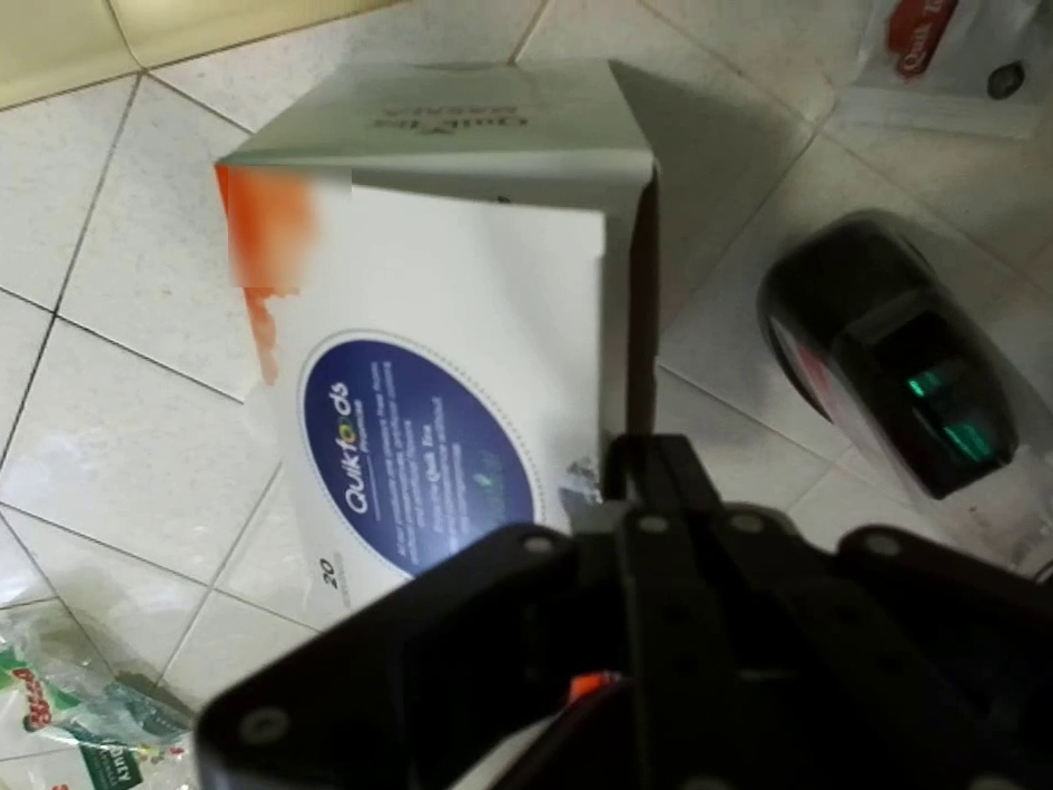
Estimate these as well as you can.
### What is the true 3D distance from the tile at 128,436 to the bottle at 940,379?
32.1 cm

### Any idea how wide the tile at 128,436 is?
10.5 cm

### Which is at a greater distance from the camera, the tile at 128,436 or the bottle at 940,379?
the tile

